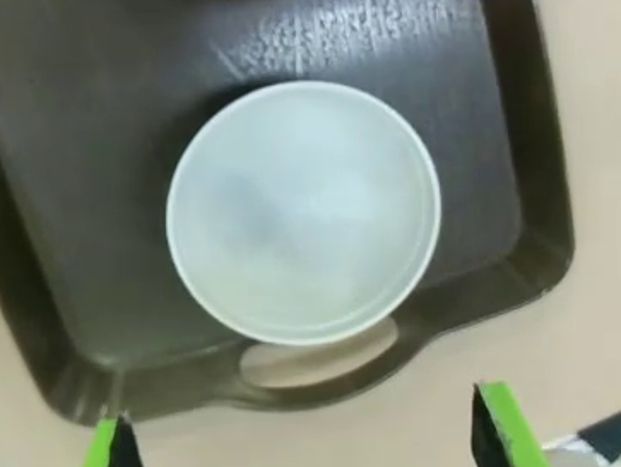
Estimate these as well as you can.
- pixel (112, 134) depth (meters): 0.277
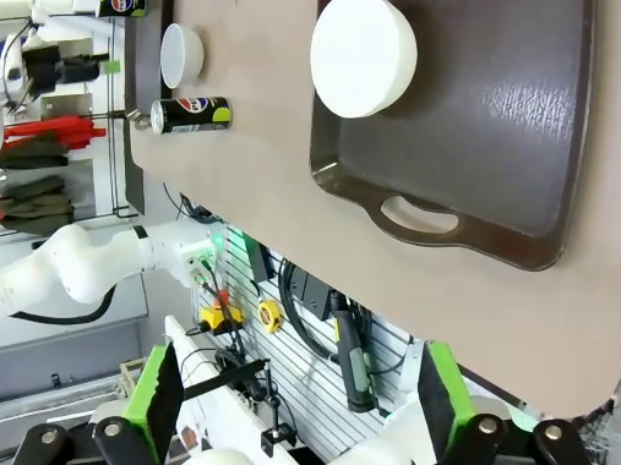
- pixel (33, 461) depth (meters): 0.085
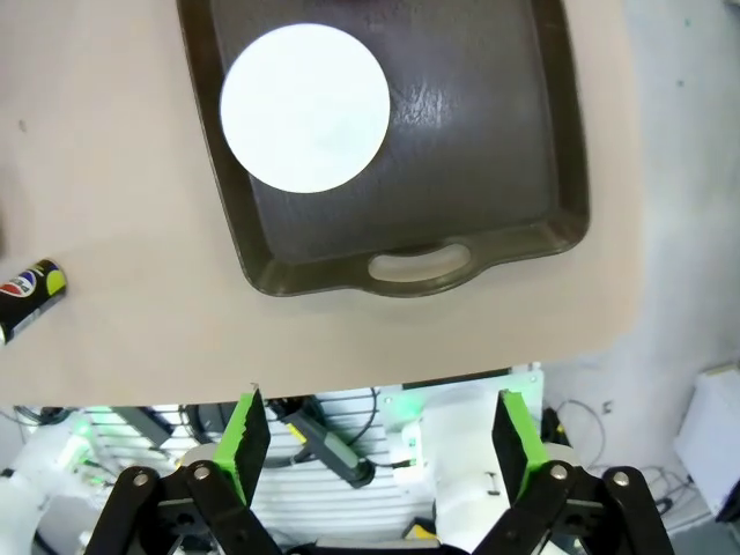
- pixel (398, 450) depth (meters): 0.622
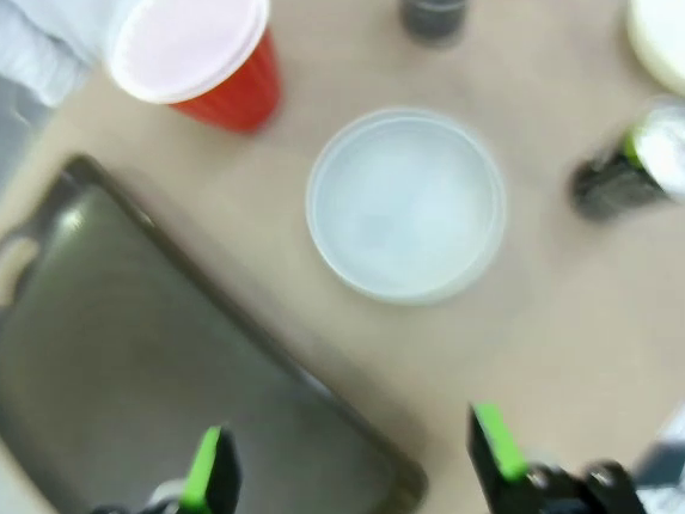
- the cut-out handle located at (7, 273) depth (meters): 0.323
